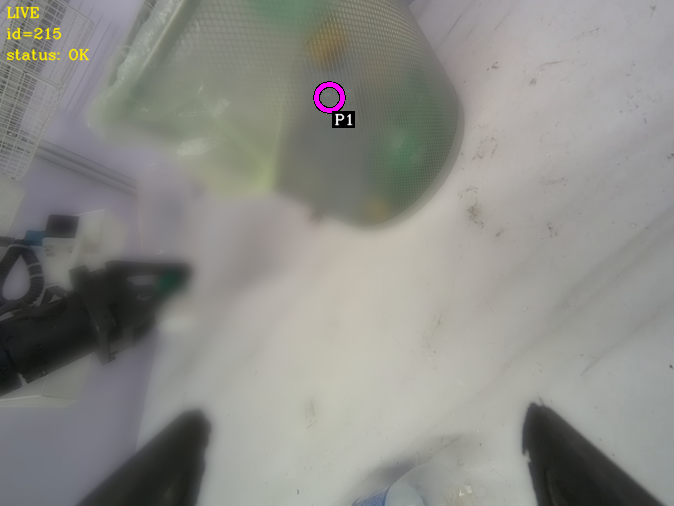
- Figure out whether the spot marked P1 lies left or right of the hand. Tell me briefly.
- From what I can see, left.
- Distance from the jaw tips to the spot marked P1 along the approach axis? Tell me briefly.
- The spot marked P1: 0.215m.
